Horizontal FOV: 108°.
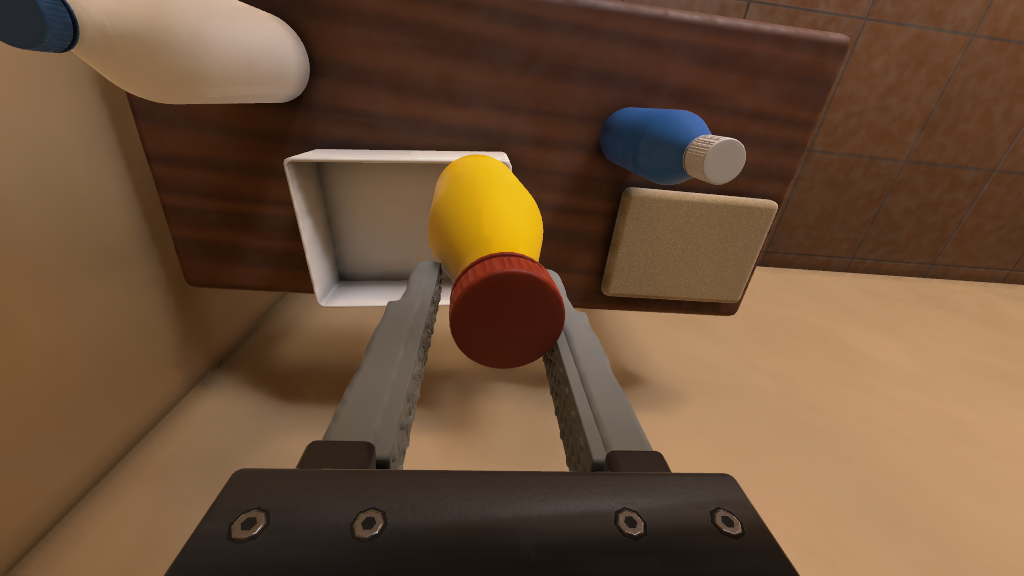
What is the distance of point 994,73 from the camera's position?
4.051ft

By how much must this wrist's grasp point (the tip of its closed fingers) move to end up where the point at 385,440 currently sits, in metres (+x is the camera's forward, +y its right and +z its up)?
(-0.092, -0.014, -0.033)

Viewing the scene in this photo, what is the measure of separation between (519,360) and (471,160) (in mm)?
137

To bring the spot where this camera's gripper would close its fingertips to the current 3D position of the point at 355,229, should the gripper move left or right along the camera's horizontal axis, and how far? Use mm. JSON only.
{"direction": "left", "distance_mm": 199}

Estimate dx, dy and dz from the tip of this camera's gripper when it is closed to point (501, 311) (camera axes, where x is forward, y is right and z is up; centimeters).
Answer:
(-6.2, 0.8, -0.9)

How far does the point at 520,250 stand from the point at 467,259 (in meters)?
0.02

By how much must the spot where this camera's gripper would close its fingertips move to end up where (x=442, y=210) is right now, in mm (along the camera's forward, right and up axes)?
(-7, -19, 31)

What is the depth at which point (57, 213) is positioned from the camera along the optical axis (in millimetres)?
411

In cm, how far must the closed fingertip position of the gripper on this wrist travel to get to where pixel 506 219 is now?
3.6

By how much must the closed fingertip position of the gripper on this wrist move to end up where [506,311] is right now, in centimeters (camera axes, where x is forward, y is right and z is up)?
(-6.2, 1.0, -0.9)

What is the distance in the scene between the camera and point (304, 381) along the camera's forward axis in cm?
67.2

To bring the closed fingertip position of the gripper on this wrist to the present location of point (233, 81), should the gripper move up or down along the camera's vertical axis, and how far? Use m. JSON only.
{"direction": "up", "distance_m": 0.164}

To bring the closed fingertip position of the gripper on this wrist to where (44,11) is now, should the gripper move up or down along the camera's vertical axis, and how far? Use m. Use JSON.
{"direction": "up", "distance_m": 0.135}

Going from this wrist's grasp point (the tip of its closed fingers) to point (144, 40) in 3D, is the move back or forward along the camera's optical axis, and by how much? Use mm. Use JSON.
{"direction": "forward", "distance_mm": 66}

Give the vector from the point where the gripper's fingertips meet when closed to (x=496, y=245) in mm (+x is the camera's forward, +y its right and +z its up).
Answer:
(-42, 6, 12)

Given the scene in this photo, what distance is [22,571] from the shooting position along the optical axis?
1.271 feet

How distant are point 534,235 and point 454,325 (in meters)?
0.06

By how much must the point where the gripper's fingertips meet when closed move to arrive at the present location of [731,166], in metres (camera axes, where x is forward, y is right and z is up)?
(0.117, 0.178, 0.090)

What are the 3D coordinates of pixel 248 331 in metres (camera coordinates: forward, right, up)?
(0.781, -0.550, -0.091)

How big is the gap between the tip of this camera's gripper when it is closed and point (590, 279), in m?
0.42
